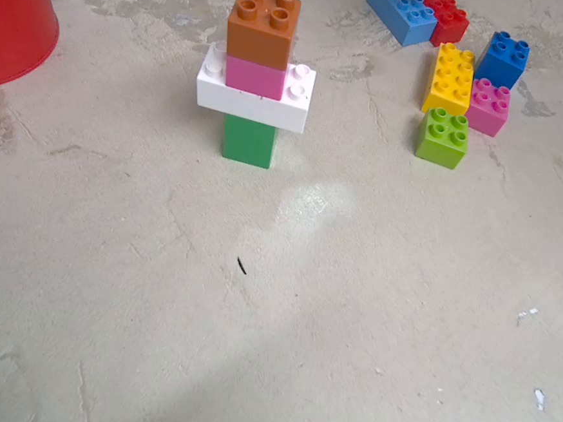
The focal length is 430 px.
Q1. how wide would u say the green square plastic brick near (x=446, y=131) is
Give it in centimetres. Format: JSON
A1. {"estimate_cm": 3.5}

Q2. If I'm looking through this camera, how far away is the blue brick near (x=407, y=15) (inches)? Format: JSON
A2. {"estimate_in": 14.8}

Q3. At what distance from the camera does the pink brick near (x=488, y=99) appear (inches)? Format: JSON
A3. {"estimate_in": 13.5}

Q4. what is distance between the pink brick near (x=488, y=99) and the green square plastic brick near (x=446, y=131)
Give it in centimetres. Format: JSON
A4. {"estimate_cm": 5.6}

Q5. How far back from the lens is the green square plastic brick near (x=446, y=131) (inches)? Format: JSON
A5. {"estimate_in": 12.5}

